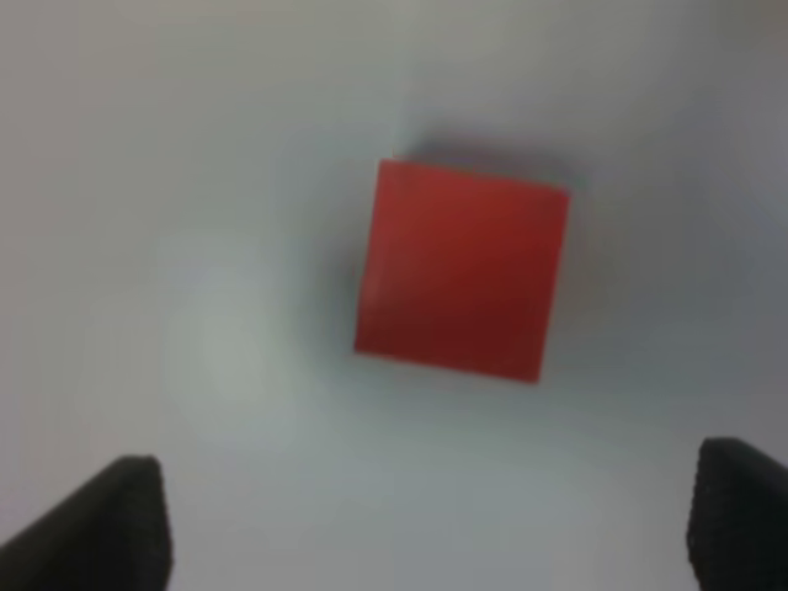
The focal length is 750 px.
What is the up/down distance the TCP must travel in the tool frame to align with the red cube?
Up 2.0 cm.
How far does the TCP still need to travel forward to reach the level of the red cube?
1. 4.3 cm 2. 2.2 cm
1
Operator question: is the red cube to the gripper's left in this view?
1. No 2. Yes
1
